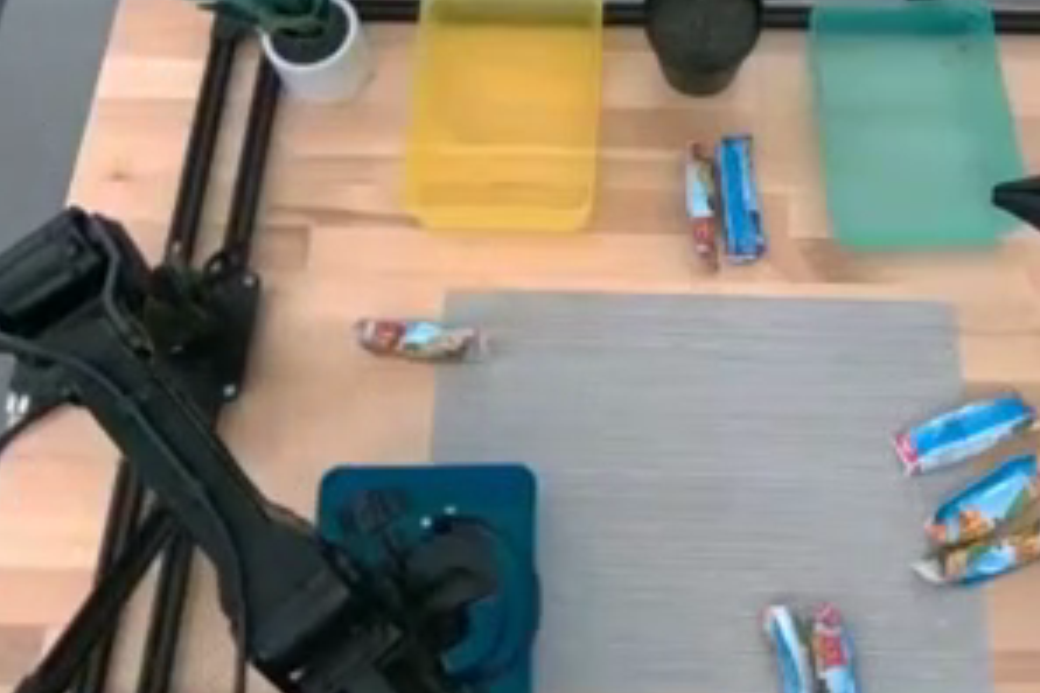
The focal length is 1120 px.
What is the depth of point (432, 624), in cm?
75.9
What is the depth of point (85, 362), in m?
0.618
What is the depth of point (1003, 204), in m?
0.781
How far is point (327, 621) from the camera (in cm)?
63.9
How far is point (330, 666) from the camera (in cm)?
66.2
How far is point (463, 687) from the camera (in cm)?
76.9
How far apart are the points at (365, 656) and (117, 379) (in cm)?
21.8
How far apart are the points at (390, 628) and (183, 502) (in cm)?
14.6
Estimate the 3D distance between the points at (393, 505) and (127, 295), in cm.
25.6
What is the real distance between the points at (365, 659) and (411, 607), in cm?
8.4
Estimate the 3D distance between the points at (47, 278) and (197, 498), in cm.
16.2
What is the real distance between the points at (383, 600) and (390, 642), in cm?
3.0
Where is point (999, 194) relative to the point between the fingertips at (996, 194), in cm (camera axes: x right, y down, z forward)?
0.1, 0.0, -0.6
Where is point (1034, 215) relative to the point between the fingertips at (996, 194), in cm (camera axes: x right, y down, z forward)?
2.4, 1.5, -0.8
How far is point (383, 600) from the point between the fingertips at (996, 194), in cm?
48.4
